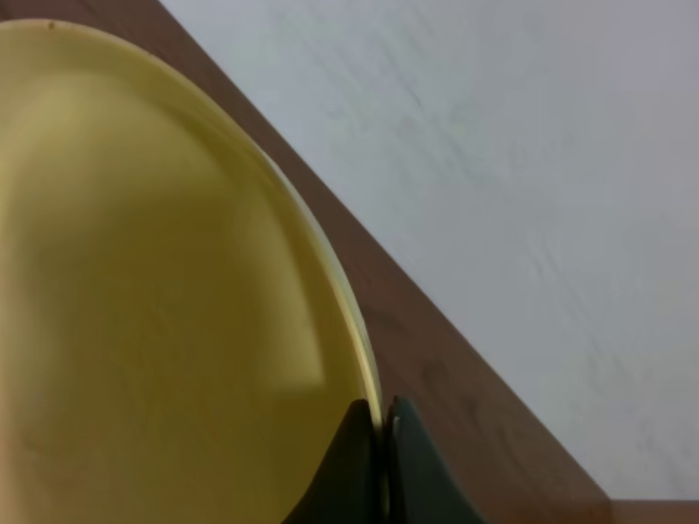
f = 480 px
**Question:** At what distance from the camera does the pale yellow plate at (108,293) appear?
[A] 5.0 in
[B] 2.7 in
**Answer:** A

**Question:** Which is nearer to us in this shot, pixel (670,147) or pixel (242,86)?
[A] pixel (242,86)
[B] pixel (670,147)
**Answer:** B

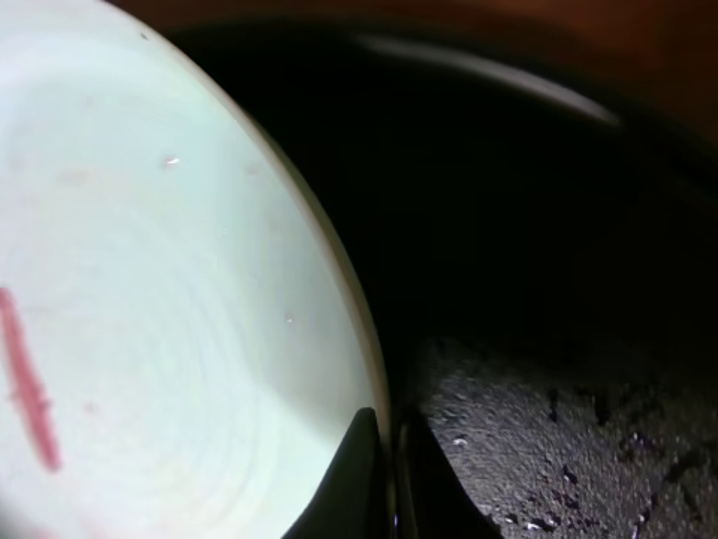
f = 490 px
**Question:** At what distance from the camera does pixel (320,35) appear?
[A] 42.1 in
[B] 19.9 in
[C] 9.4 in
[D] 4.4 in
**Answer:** D

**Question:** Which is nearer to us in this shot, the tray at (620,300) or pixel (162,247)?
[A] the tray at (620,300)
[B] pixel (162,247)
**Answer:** A

